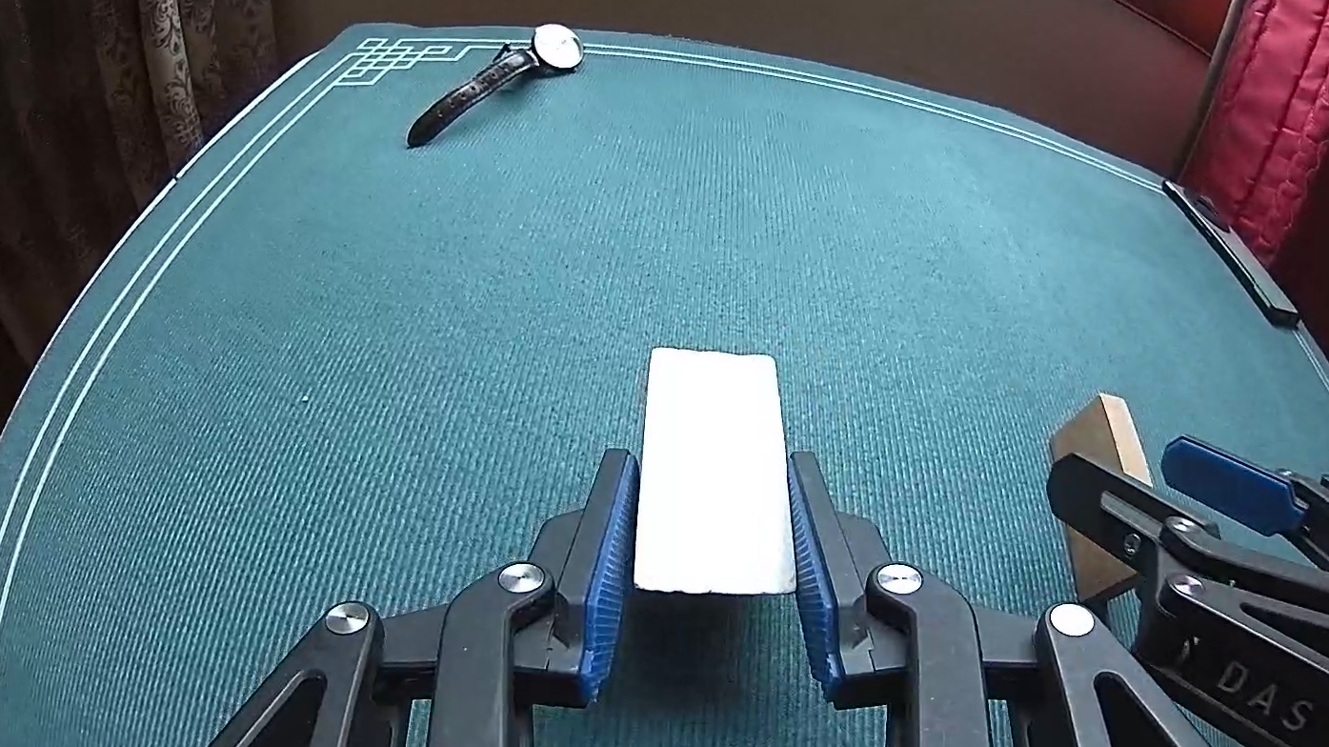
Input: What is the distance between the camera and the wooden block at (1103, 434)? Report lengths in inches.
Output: ~5.6 in
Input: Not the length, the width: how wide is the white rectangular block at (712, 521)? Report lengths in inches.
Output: ~1.0 in
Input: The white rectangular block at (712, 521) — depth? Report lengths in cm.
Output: ~9.5 cm
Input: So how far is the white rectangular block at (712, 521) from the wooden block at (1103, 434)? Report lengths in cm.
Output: ~12.7 cm
